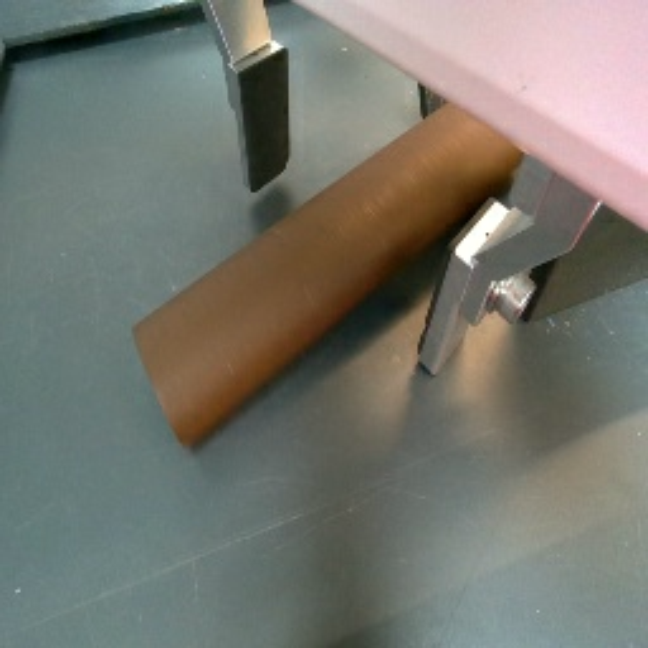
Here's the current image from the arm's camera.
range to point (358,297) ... 13 cm
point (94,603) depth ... 10 cm
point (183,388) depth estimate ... 11 cm
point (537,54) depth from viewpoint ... 6 cm
